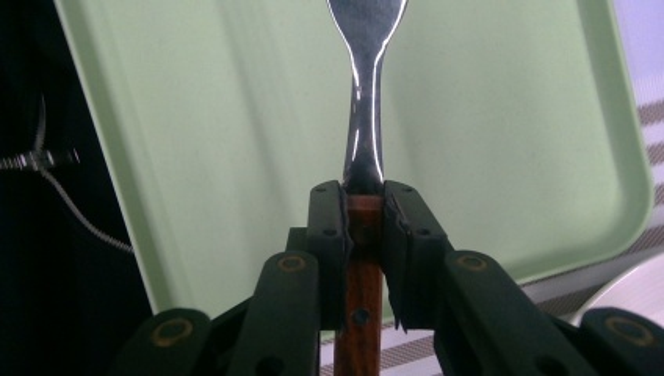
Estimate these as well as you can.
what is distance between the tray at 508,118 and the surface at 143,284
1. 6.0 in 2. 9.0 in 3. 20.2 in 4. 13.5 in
2.
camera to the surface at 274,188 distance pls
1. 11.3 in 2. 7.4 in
2.
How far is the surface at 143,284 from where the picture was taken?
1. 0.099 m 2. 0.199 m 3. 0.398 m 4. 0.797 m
2.
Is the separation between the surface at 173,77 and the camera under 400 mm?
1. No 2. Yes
2.
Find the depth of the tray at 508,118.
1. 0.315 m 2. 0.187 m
2.
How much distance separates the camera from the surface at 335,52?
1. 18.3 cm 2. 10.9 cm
1.
